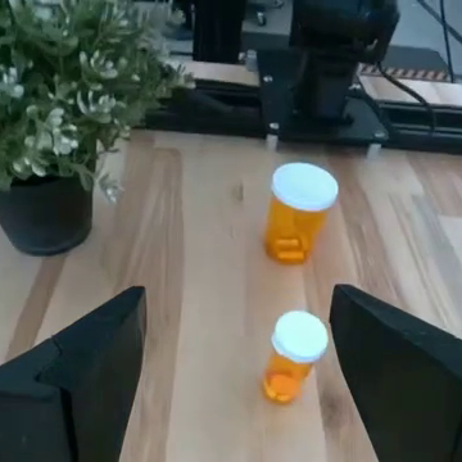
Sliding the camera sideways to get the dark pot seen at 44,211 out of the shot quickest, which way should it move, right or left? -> right
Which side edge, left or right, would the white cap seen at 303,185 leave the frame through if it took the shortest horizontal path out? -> right
